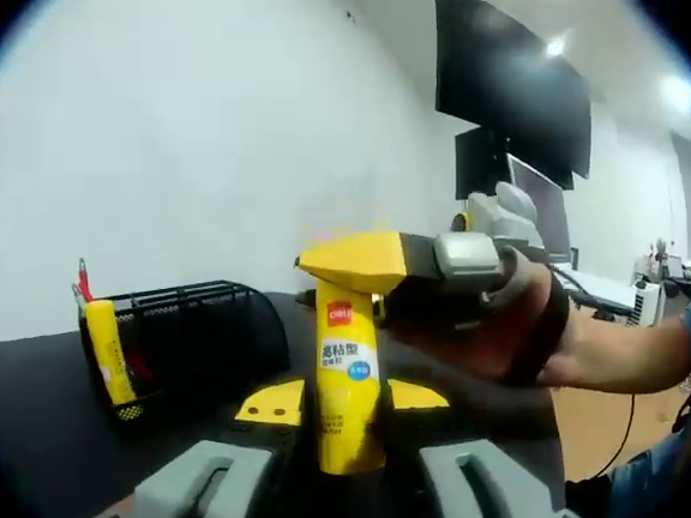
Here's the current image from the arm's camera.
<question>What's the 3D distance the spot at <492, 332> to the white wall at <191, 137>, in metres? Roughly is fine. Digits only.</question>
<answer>0.70</answer>
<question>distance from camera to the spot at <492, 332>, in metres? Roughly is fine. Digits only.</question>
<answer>0.15</answer>
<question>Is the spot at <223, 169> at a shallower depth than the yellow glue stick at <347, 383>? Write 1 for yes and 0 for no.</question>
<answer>0</answer>
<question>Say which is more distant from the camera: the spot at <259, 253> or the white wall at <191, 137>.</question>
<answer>spot at <259, 253></answer>
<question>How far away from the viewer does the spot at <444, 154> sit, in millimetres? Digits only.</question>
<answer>2125</answer>
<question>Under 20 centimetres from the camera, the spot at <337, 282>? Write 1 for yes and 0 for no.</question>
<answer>1</answer>
